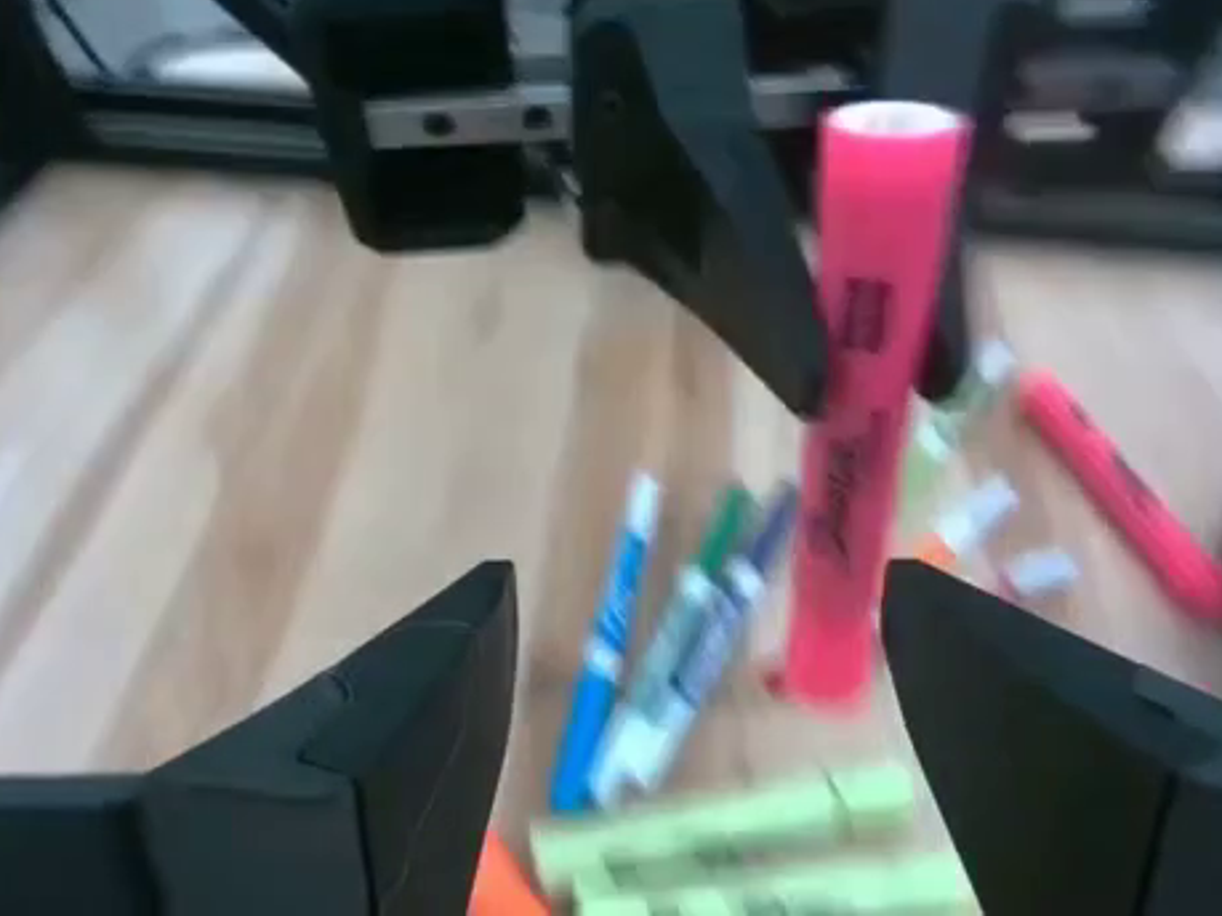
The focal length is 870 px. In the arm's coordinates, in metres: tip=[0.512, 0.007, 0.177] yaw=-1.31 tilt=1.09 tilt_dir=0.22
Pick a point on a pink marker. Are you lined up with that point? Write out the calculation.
Pink marker: at (1191, 573)
Spot straight below the gripper: below the image
Offset right in the image ≈ 0.220 m
Offset up in the image ≈ 0.121 m
Image right, in the arm's axes = (cos(yaw), sin(yaw)) = (cos(-1.31), sin(-1.31)) = (0.258, -0.966)
Image up, in the arm's axes = (-sin(yaw), cos(yaw)) = (0.966, 0.258)
Move = offset right × image right + offset up × image up = 0.220 × (0.258, -0.966) + 0.121 × (0.966, 0.258) = (0.174, -0.181) m
Goal = tip + move = (0.512, 0.007) + (0.174, -0.181) = (0.686, -0.174) m
Length of the move = √(0.174² + (-0.181)²) = 0.251 m
Lined up (within 0.02 m)? 0.251 ≥ 0.02, so no
